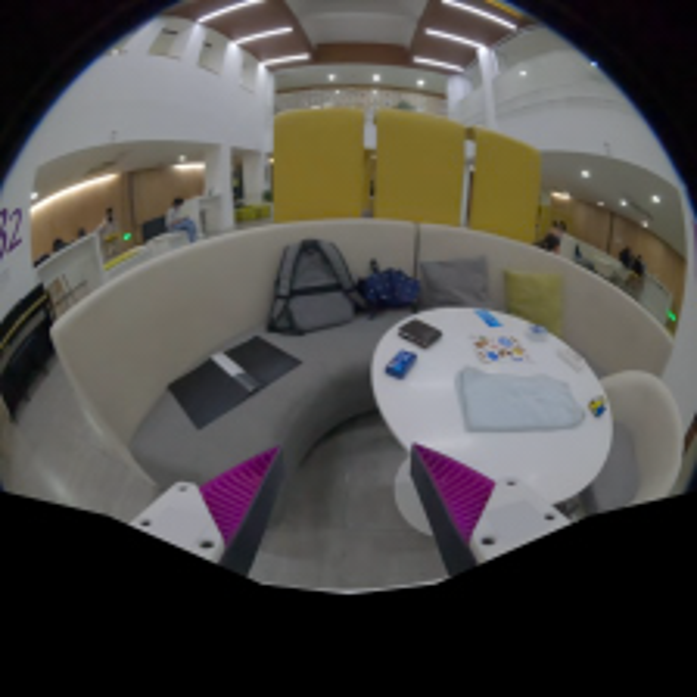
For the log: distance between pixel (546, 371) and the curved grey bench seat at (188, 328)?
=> Around 133.1 centimetres.
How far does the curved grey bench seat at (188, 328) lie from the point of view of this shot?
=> The camera is 98.8 centimetres from the curved grey bench seat at (188, 328).
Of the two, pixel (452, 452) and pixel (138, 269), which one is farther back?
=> Pixel (138, 269) is the more distant one.
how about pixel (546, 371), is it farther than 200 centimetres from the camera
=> No
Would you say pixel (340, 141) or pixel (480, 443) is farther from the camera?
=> Pixel (340, 141), I'd say.
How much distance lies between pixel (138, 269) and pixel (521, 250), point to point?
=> That's roughly 193.5 centimetres.
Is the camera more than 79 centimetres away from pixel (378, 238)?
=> Yes
